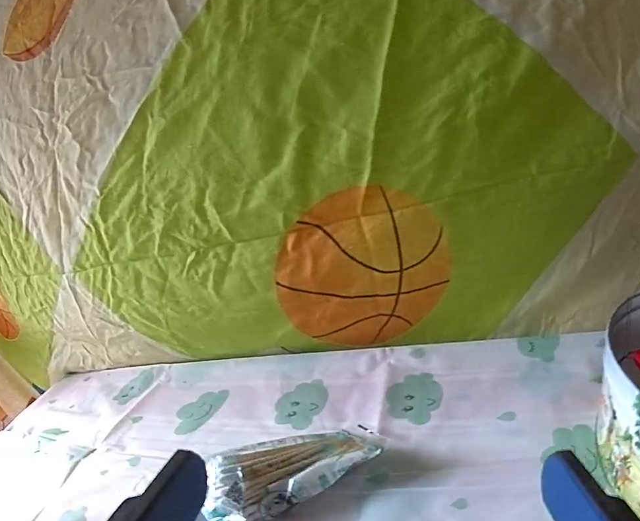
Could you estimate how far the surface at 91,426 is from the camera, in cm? 33.8
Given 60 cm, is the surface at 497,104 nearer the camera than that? yes
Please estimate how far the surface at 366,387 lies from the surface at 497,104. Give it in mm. 246
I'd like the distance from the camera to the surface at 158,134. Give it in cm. 32.0
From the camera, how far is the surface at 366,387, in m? 0.319
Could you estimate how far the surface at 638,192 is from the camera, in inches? 10.6
